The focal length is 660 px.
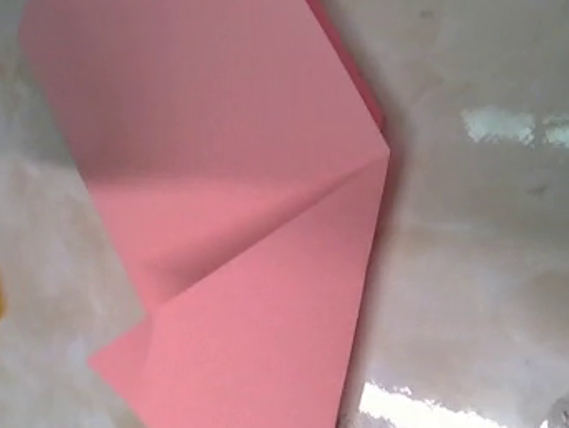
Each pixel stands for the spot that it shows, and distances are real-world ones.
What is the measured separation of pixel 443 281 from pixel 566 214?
0.027m

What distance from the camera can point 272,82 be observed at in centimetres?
15.1

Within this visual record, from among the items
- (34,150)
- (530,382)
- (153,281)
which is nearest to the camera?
(530,382)

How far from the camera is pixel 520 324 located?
0.123 metres

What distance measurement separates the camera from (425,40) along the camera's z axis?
12.8cm

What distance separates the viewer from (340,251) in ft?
0.476

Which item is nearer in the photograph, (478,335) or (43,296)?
(478,335)

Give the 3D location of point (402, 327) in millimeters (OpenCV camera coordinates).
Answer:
(25, 24, 138)

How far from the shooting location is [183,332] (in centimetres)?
17.8

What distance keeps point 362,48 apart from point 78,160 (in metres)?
0.105

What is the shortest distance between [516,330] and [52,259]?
157 millimetres

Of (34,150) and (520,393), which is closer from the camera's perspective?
(520,393)

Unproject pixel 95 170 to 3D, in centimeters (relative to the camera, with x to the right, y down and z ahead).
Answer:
(-5.7, -1.3, 19.7)

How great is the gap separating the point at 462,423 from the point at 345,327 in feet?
0.104

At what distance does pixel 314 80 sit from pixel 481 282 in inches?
2.19

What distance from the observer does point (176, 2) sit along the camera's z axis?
16.7 centimetres

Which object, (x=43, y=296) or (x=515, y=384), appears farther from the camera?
(x=43, y=296)

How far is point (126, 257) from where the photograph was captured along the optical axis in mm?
192

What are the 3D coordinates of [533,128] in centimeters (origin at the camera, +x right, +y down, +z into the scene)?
(4.4, -1.5, 11.8)

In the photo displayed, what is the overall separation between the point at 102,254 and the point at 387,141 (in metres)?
0.105

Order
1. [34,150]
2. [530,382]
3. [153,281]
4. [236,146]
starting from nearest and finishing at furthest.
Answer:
[530,382] < [236,146] < [153,281] < [34,150]

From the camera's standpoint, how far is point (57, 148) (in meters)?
0.210

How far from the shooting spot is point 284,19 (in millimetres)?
147
